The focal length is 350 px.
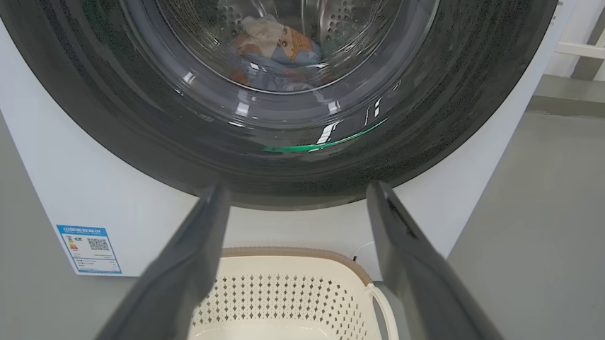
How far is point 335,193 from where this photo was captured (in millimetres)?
395

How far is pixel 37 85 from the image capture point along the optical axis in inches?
13.08

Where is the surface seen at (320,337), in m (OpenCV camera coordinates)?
(0.025, 0.239, 0.519)

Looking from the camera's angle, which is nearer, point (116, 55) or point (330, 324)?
point (116, 55)

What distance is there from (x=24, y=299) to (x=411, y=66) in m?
0.624

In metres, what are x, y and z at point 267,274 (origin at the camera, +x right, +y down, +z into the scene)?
(-0.048, 0.142, 0.487)

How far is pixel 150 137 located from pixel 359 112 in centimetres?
21.7

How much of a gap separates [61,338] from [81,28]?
42.9 cm

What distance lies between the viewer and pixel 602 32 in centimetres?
102.2

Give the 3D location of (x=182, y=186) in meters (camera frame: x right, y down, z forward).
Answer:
(-0.132, 0.018, 0.382)

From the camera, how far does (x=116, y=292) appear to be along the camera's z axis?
0.546m

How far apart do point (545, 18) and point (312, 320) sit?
0.472 meters

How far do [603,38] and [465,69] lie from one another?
44.85 inches

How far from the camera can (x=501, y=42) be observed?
290 mm

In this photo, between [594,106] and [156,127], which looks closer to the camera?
[156,127]

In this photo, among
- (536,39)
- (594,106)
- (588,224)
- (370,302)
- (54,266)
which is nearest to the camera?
(536,39)

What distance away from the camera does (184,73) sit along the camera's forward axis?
0.359 metres

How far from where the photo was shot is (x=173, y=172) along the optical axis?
0.368 metres

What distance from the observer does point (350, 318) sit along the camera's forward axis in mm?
475

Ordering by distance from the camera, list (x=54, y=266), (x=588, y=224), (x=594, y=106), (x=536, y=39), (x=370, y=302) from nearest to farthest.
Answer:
(x=536, y=39)
(x=370, y=302)
(x=54, y=266)
(x=588, y=224)
(x=594, y=106)

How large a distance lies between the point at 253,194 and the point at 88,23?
230 millimetres

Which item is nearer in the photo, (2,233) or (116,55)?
(116,55)

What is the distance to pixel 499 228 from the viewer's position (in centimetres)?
72.0
